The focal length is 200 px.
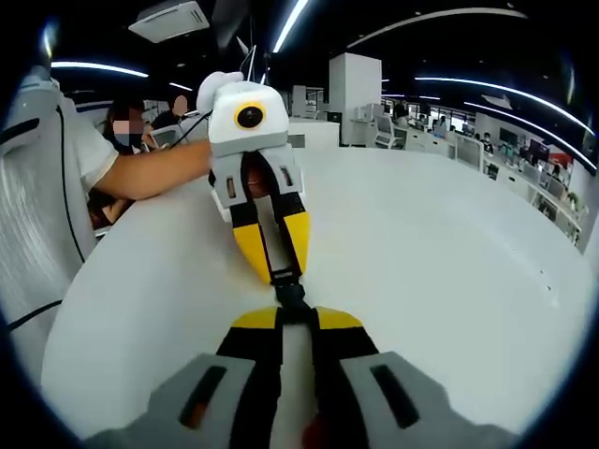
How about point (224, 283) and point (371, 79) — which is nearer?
point (224, 283)

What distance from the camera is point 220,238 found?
21.6 centimetres

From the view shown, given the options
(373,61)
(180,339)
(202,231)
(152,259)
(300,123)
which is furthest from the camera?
(373,61)

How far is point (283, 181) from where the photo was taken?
18.1 centimetres

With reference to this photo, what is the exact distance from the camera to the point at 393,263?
0.580 ft

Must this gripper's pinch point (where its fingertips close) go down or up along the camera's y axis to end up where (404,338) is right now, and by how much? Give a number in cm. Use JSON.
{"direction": "down", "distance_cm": 2.7}

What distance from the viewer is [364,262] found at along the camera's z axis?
0.590 ft

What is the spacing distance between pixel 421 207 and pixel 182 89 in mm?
6273

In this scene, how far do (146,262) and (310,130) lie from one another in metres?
2.03

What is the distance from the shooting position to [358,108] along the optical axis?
3.89 m

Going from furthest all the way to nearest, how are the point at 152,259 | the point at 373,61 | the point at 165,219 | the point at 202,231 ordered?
1. the point at 373,61
2. the point at 165,219
3. the point at 202,231
4. the point at 152,259

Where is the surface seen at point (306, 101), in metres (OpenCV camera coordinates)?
(0.164, -3.611, 5.040)

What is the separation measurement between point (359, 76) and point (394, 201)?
502.6 cm

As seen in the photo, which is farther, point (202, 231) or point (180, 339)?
point (202, 231)

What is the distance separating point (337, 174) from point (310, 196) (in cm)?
13.2

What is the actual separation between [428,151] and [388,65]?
141.53 inches

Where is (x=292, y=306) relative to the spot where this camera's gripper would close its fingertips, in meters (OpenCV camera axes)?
(-0.017, 0.002, -0.001)

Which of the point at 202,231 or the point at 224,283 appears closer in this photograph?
the point at 224,283

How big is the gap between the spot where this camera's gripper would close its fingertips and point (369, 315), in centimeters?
4.2

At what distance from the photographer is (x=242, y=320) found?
0.10m

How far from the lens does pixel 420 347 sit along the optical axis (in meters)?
0.10

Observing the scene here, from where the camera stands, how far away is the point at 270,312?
10.6cm

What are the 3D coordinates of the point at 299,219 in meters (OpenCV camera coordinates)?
(-0.002, -0.003, 0.173)

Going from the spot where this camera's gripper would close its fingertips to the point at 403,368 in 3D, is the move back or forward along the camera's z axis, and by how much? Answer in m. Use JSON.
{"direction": "back", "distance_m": 0.079}

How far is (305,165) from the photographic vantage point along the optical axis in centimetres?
46.3

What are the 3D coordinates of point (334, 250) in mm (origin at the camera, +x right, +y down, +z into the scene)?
(34, 27, 197)

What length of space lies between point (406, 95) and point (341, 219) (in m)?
6.37
